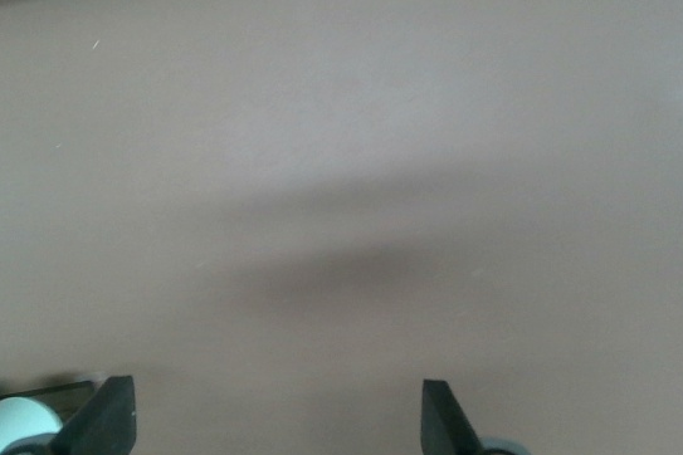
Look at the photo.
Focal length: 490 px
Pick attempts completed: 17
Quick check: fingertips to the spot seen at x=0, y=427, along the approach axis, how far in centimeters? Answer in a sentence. The forward offset of the spot seen at x=0, y=427 from the gripper's fingertips along the tool axis is 25.3 cm.
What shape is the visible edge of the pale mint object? Its visible edge is curved.
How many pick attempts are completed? 17 pick attempts are completed.
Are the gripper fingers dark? Yes, they are dark.
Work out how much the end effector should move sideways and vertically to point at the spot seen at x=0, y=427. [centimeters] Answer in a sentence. Along its own axes, the gripper should go toward the spot seen at x=0, y=427 by 26.8 cm to the left and 16.3 cm down.
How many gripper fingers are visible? Two gripper fingers are visible.
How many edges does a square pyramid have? Eight edges
